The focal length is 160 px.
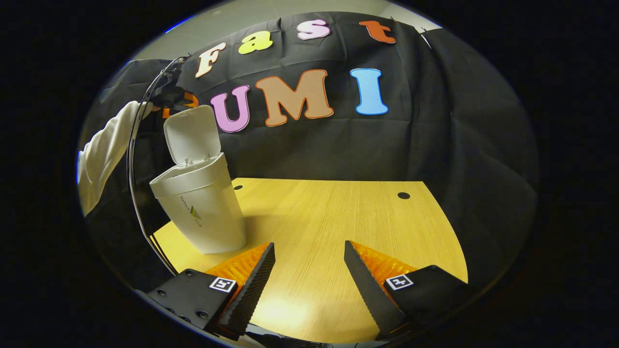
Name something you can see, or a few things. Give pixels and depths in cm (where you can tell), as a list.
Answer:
- white desktop bin (198, 212): 29.5 cm
- wooden table (338, 217): 49.3 cm
- white sleeve (104, 150)
- cable (134, 197)

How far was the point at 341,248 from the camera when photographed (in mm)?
371

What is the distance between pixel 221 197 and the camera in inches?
12.77

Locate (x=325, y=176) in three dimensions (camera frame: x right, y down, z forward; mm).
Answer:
(99, -78, 809)

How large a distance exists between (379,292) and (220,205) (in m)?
0.35

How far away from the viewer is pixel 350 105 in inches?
23.96

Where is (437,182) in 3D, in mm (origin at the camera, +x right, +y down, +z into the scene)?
(733, -44, 668)

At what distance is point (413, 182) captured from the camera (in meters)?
0.66

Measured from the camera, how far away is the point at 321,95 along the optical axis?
0.61 m

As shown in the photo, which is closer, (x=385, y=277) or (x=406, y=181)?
(x=385, y=277)

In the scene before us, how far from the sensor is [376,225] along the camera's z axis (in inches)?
16.85

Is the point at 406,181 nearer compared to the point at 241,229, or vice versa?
the point at 241,229

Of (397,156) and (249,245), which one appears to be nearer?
(249,245)

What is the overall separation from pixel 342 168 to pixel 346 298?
65.2 cm

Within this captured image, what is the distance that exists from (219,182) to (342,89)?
2.187 feet

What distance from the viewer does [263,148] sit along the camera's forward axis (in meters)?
0.80

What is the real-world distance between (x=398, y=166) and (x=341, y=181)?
30.7cm

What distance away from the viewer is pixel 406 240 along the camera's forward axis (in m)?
0.35
